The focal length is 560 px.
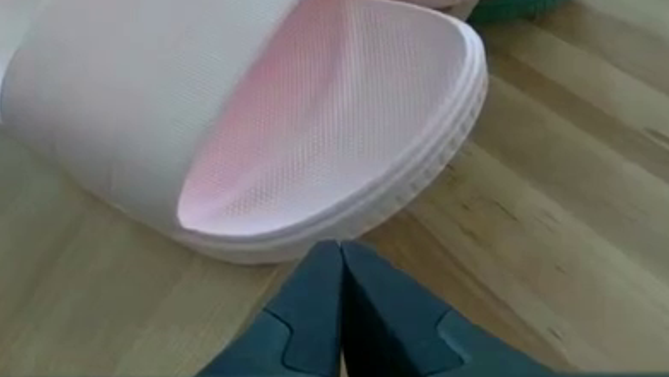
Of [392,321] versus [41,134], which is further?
[41,134]

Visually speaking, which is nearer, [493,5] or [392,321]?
[392,321]

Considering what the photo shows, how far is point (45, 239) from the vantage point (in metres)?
0.21

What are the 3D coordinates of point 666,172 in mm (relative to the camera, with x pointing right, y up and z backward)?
(170, 9, -298)

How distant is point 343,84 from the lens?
172 mm

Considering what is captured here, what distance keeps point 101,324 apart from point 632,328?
23.4 centimetres

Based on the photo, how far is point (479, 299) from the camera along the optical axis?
0.29 metres

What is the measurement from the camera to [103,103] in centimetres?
15.0

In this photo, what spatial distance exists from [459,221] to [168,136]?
20.8 cm

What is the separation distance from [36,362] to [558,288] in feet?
0.78

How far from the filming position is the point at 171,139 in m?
0.14

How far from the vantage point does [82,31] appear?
15.5cm

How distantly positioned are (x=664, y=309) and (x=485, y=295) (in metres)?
0.08

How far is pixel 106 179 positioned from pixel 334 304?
0.337 feet

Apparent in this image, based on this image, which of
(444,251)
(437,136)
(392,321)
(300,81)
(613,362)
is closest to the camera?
(392,321)

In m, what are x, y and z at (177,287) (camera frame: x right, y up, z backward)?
(-0.052, -0.032, -0.181)

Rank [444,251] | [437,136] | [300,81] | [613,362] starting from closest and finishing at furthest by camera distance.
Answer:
[437,136] → [300,81] → [613,362] → [444,251]

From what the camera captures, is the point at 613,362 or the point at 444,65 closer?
the point at 444,65

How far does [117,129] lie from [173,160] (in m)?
0.02

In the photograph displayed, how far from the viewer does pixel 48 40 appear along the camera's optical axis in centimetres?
15.6

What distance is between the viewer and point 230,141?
159 mm

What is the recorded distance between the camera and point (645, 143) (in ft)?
1.01

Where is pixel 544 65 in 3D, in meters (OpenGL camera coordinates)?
(0.128, 0.075, -0.347)
